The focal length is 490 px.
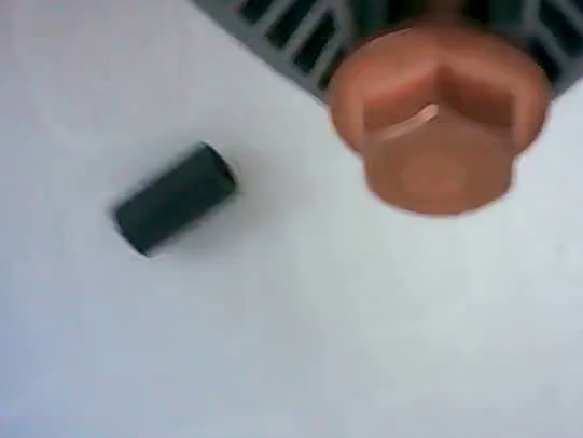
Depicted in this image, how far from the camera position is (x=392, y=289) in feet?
1.010

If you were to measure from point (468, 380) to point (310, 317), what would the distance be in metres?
0.107

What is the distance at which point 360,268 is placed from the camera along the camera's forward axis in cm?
30.8

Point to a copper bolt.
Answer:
[440, 119]

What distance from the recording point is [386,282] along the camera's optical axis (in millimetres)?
308

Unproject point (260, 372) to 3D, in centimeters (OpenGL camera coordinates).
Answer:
(-1.9, -9.4, -30.1)

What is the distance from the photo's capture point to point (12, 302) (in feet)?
0.969

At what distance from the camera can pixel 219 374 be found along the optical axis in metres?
0.299

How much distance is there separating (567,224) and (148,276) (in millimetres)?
268

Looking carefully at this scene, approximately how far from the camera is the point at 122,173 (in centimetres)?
30.2

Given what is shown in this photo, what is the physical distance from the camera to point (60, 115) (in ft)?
0.992

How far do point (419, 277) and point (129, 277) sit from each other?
0.589 ft

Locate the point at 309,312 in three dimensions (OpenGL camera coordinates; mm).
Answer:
(11, -58, -304)

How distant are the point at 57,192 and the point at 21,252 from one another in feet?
0.137

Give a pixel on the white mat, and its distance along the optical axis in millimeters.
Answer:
(397, 377), 305 millimeters

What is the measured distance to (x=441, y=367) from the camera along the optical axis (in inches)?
12.07
